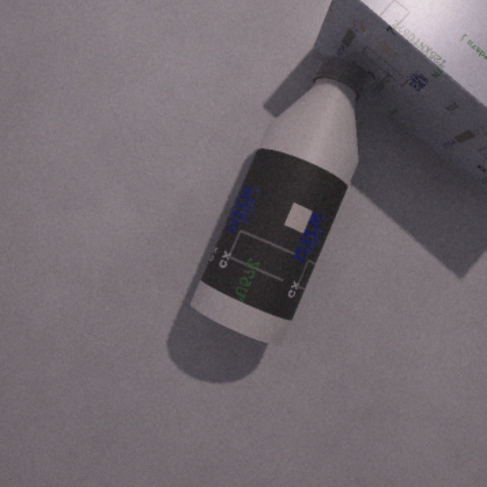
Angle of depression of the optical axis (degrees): 89
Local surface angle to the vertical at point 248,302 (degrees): 89
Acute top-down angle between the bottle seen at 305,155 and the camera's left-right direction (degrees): 67
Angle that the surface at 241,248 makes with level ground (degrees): 31
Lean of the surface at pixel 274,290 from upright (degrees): 69
